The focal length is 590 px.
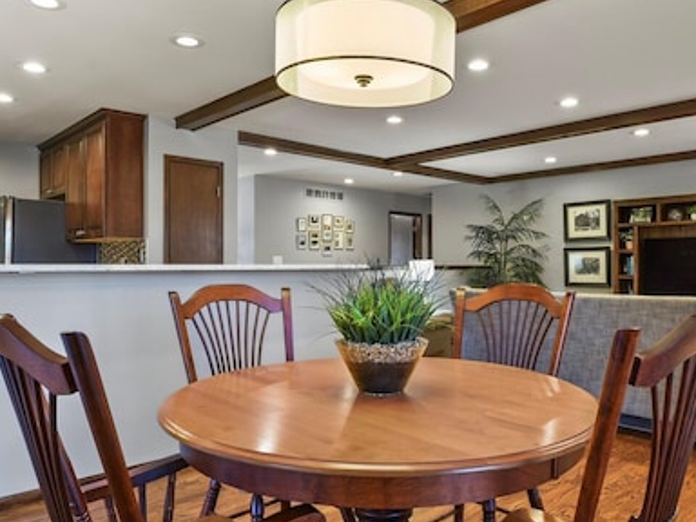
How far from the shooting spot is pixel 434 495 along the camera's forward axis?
103 centimetres

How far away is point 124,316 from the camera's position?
302 centimetres

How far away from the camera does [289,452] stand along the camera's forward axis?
1083 millimetres

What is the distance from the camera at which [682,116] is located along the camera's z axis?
4595 millimetres

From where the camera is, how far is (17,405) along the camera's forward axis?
1014 millimetres

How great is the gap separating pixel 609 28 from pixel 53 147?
5.12 metres

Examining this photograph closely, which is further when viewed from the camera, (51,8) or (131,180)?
(131,180)

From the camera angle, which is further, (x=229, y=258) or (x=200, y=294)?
(x=229, y=258)

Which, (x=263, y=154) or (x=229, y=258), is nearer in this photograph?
(x=229, y=258)

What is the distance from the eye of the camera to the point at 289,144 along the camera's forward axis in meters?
6.11

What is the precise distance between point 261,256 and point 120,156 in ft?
13.2

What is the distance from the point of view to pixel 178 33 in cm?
319

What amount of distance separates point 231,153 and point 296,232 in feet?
11.9

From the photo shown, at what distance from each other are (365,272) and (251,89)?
240 cm

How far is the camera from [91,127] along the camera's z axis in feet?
16.6

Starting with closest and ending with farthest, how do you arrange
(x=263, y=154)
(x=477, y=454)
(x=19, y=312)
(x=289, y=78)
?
(x=477, y=454) → (x=289, y=78) → (x=19, y=312) → (x=263, y=154)

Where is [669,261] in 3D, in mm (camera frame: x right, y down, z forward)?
(3764, 9, 6747)

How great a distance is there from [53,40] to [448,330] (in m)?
3.30

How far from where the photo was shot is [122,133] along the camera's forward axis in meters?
4.89

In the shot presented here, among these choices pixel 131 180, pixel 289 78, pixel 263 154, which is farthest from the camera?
pixel 263 154

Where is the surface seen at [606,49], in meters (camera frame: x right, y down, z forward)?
(1.51, -1.23, 3.37)

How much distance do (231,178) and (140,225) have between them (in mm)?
976

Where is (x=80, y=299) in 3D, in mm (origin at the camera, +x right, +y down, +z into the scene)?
(-1276, 185, 2882)
